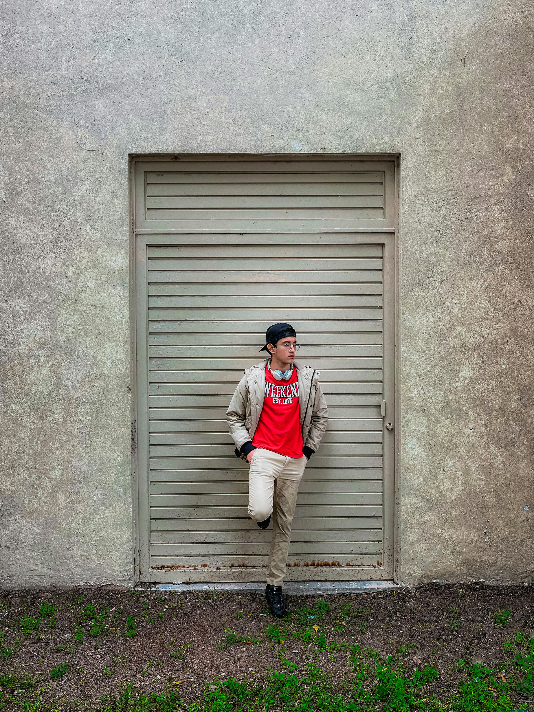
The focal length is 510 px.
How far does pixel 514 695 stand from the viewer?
3.30 metres

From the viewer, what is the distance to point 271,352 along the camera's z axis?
13.8ft

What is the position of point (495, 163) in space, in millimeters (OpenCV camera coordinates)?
(1987, -1671, 4402)

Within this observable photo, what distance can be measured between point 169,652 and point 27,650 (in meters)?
1.05

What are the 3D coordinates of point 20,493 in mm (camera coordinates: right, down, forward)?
(-2165, 1203, 4445)

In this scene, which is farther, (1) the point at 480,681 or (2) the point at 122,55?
(2) the point at 122,55

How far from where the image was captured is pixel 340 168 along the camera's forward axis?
4.60 metres

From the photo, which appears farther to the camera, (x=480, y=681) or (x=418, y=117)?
(x=418, y=117)

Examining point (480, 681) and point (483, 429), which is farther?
point (483, 429)

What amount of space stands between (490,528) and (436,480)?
25.4 inches

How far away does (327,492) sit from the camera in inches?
184

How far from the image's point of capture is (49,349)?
4.44 metres

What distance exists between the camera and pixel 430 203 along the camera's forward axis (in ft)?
14.5

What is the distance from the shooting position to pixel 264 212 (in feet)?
15.2

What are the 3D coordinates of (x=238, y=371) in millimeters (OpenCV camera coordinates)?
(-266, 142, 4656)

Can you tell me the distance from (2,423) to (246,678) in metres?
2.89

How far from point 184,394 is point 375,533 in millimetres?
2183

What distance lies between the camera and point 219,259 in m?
4.63

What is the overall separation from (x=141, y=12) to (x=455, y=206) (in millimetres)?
3164

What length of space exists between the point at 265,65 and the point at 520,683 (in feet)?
16.6

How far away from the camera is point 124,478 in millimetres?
4469
